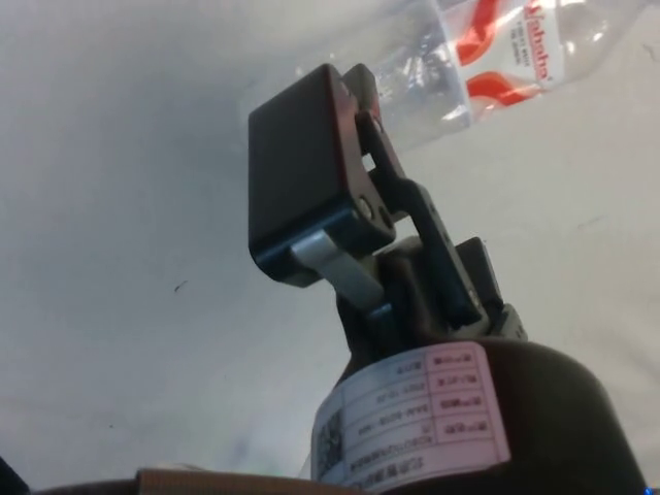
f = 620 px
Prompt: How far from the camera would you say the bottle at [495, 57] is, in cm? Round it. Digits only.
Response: 29

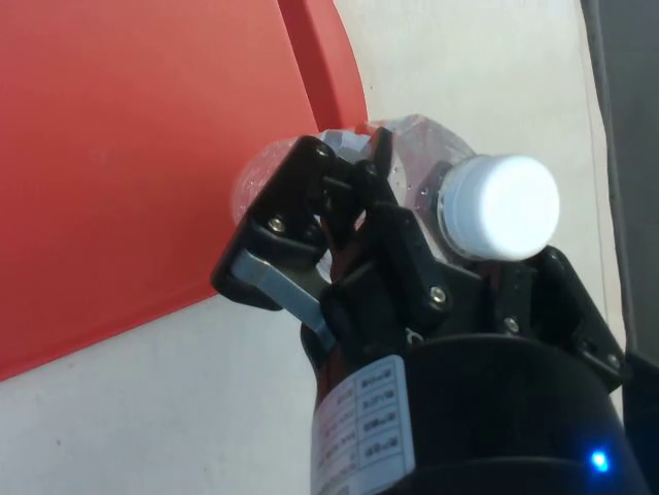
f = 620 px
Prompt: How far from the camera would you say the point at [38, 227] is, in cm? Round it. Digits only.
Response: 46

